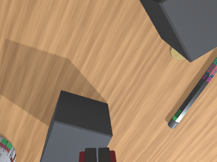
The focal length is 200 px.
extra depth of the pencil near 198,89 over the block near 75,130 ... 4.7 centimeters
measured depth of the spot at pixel 56,23 ... 18.3 centimeters
the spot at pixel 187,16/the spot at pixel 76,12 closer to camera ... the spot at pixel 187,16
estimated depth of the spot at pixel 104,0 ... 17.9 centimeters
